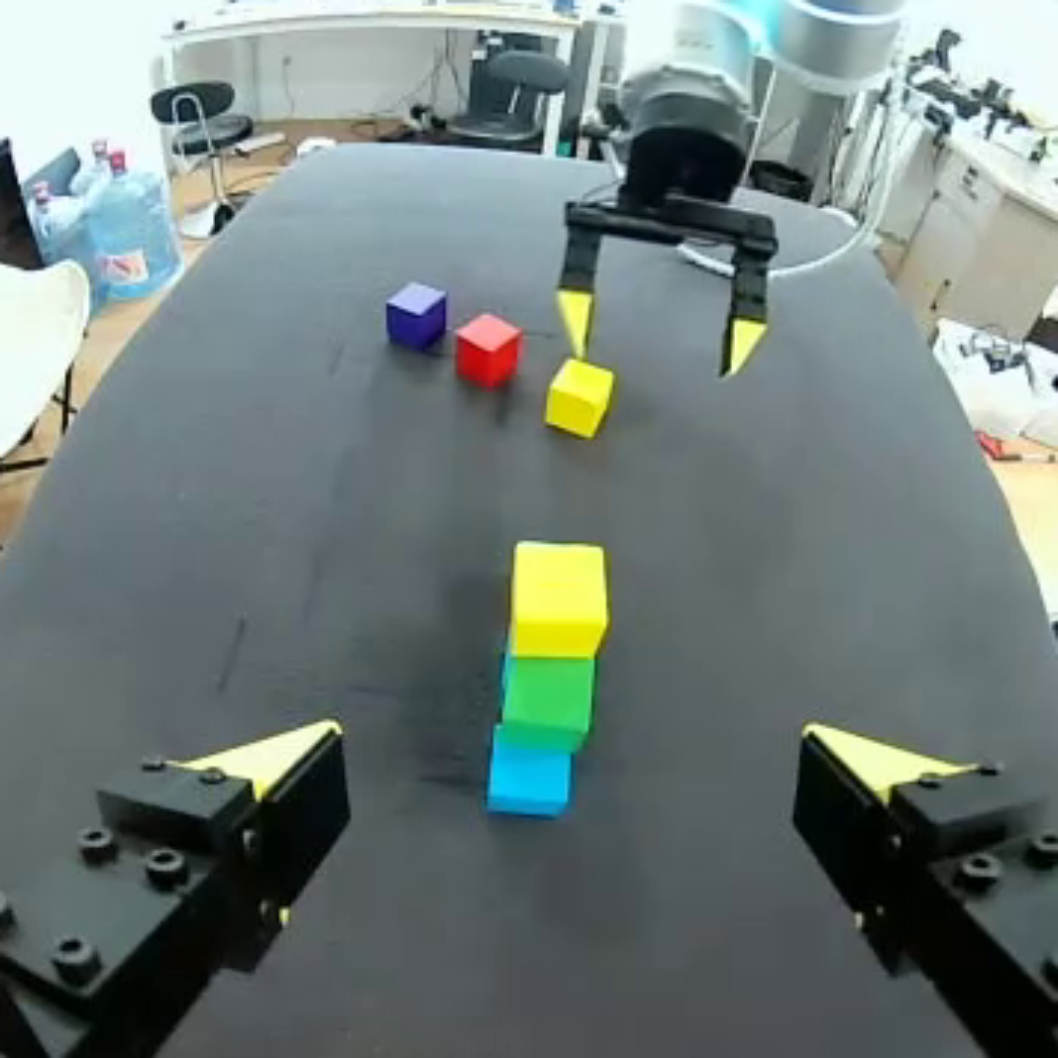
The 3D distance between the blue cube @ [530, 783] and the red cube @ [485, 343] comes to 0.260 metres.
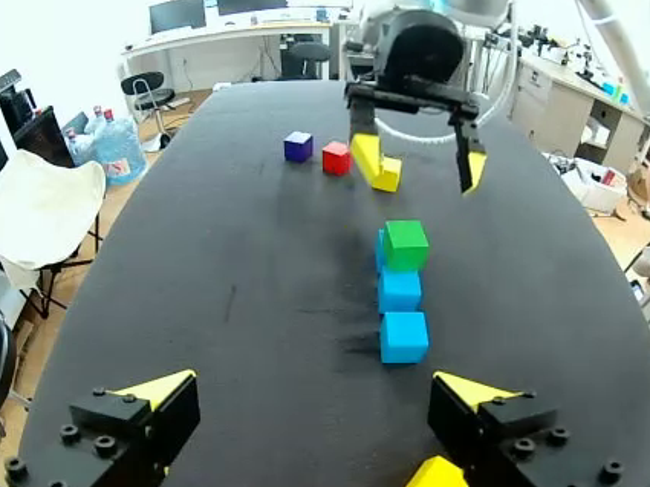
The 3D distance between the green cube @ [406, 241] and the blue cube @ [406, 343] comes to 0.079 metres.
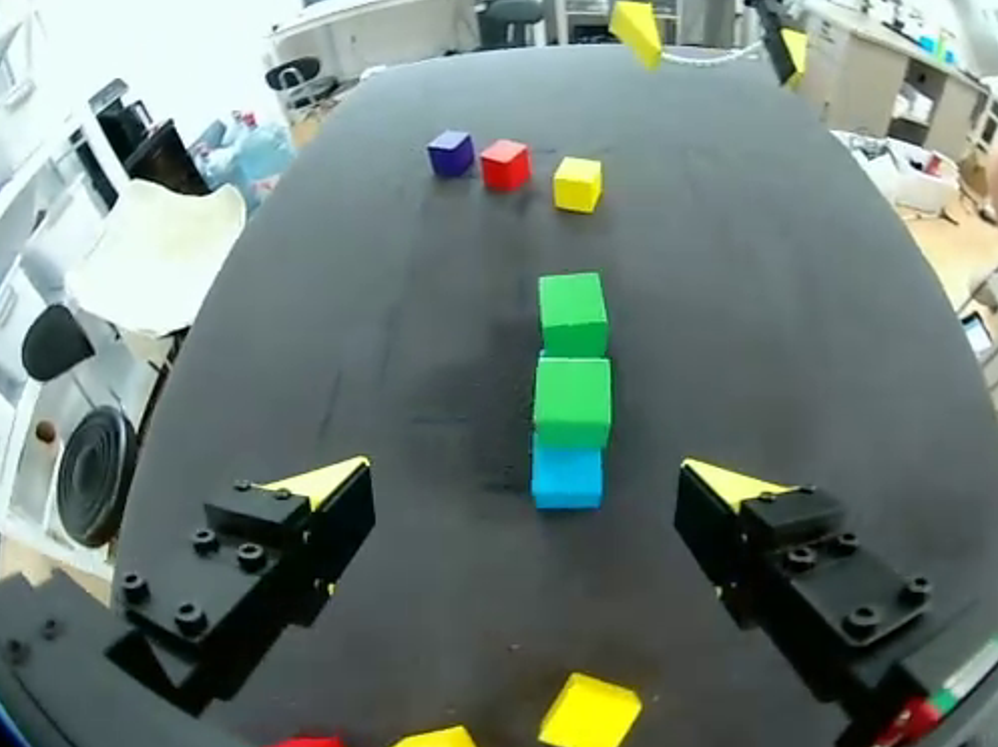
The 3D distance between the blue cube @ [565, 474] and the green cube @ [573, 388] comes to 0.041 metres.
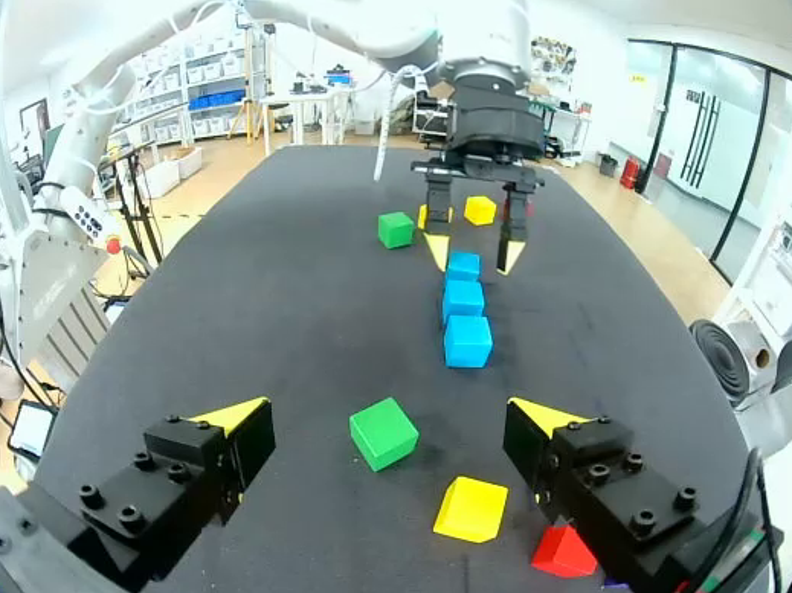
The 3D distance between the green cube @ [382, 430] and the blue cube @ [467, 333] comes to 0.101 metres.
